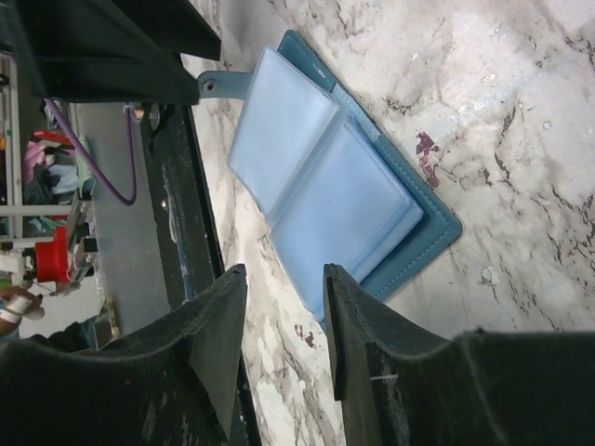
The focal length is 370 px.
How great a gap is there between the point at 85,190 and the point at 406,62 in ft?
2.523

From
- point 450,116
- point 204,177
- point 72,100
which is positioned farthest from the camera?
point 204,177

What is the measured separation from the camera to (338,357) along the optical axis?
0.099 metres

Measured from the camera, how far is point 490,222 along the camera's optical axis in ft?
0.455

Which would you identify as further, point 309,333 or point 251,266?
point 251,266

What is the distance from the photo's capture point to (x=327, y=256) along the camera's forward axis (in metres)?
0.196

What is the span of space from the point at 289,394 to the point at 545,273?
18.3 centimetres

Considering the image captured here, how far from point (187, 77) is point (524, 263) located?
194mm

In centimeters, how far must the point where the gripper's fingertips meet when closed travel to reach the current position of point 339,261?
4.7

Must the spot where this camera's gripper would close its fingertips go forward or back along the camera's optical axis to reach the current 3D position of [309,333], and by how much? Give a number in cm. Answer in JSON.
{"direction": "forward", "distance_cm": 8.0}

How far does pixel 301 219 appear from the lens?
208 mm

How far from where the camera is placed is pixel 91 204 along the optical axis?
2.555 ft

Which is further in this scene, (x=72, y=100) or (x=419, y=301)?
(x=72, y=100)

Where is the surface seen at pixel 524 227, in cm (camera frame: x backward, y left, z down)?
(-12.9, -8.0, 0.1)

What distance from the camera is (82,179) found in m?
0.737

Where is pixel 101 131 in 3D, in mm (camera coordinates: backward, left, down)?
(-670, 369, -175)

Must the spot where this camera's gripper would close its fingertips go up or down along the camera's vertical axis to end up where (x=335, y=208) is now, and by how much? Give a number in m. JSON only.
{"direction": "up", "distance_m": 0.028}

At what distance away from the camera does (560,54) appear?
0.118m

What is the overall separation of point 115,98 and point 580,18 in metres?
0.217

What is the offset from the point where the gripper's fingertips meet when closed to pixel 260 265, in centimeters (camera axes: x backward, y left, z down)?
(-12.0, 2.3, 1.0)

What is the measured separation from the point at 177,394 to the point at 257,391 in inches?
9.29

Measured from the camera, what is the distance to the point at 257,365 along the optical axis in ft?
0.917

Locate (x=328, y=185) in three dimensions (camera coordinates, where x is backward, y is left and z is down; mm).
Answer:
(-190, -15, -21)

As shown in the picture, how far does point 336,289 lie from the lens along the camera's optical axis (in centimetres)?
11.3

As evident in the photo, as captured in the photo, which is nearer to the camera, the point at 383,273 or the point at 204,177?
the point at 383,273

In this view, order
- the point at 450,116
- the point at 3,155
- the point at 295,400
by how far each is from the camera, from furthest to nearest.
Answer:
the point at 3,155 → the point at 295,400 → the point at 450,116

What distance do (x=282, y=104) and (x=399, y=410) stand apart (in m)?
0.190
